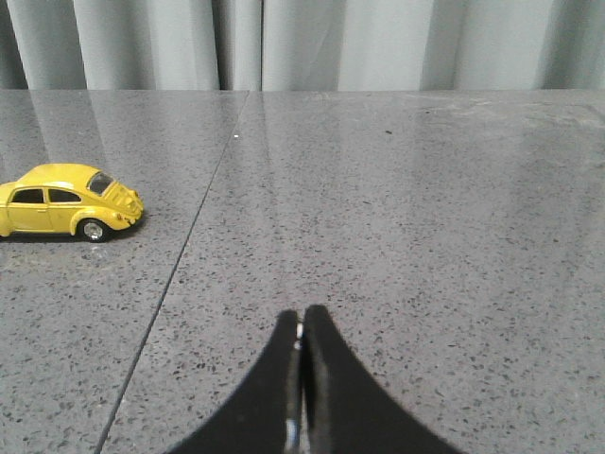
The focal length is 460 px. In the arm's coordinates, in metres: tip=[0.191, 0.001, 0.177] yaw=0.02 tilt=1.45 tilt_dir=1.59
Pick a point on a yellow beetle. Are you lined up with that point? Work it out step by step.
Yellow beetle: at (72, 199)
Where the gripper would land, going straight down: below the image
Error right in the image ≈ -0.147 m
Error up in the image ≈ 0.175 m
Image right, in the arm's axes = (cos(yaw), sin(yaw)) = (cos(0.02), sin(0.02)) = (1.000, 0.020)
Image up, in the arm's axes = (-sin(yaw), cos(yaw)) = (-0.020, 1.000)
Move = error right · image right + error up · image up = -0.147 · (1.000, 0.020) + 0.175 · (-0.020, 1.000) = (-0.150, 0.172) m
New position = tip + move = (0.191, 0.001) + (-0.150, 0.172) = (0.041, 0.173) m
Distance to move = √((-0.150)² + 0.172²) = 0.228 m
Lined up (within 0.02 m)? 0.228 ≥ 0.02, so no
